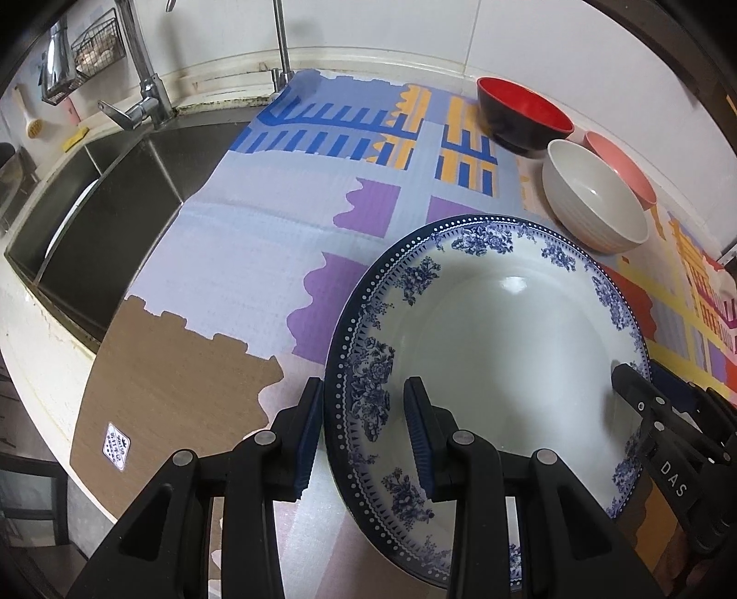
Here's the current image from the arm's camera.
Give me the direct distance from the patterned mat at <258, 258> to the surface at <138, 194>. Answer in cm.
22.9

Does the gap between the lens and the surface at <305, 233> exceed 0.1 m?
Yes

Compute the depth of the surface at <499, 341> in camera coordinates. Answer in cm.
15.2

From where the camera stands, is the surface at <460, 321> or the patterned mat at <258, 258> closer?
surface at <460, 321>

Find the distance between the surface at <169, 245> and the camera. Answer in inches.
7.4

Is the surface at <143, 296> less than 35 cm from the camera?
Yes

